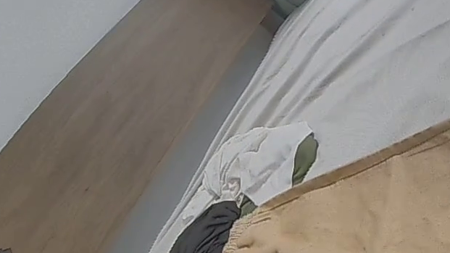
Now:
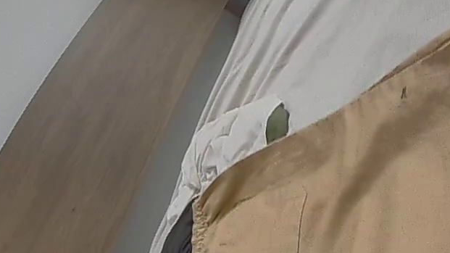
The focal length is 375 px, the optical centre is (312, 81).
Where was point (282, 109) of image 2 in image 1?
[312, 138]
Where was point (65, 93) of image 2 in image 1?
[97, 78]
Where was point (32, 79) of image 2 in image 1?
[67, 58]
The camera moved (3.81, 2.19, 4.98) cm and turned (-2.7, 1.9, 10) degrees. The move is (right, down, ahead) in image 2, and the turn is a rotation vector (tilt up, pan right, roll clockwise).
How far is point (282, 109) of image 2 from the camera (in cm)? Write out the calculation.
In image 1: (312, 138)
Lens distortion: small
Corrected for the turn = (312, 138) rotated by (2.7, -1.9, -10) degrees = (308, 120)
Parallax in x = 308 − 282 = 26 px
Pixels from centre = 308 − 312 = -4 px
Depth = (focal length × move right − pixels from centre × move ahead) / parallax = (375 × 3.81 − (-4) × 4.98) / 26 = (1428.75 − (-19.92)) / 26 = 1448.67 / 26 = 55.7 cm
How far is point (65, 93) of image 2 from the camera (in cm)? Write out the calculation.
In image 1: (97, 78)
Lens distortion: too large to triangulate
Depth by eye ≈ 98.3 cm
